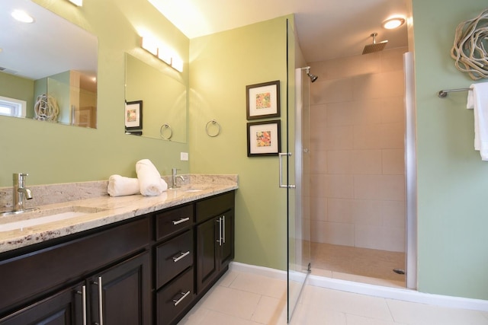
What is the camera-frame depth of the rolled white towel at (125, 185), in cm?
146.2
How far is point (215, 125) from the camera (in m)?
2.312
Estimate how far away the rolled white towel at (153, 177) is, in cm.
154.3
